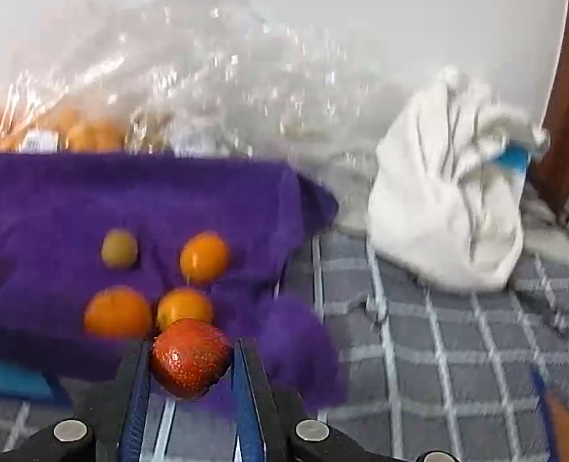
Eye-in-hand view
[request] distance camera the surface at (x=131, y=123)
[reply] The surface at (x=131, y=123) sits about 0.429 metres away.
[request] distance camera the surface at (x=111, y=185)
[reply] The surface at (x=111, y=185) sits about 0.366 metres away.
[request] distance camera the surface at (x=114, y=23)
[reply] The surface at (x=114, y=23) sits about 0.400 metres away.
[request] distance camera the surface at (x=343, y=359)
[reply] The surface at (x=343, y=359) sits about 0.251 metres away.
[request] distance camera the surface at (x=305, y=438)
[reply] The surface at (x=305, y=438) sits about 0.076 metres away.
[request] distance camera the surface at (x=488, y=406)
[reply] The surface at (x=488, y=406) sits about 0.226 metres away.
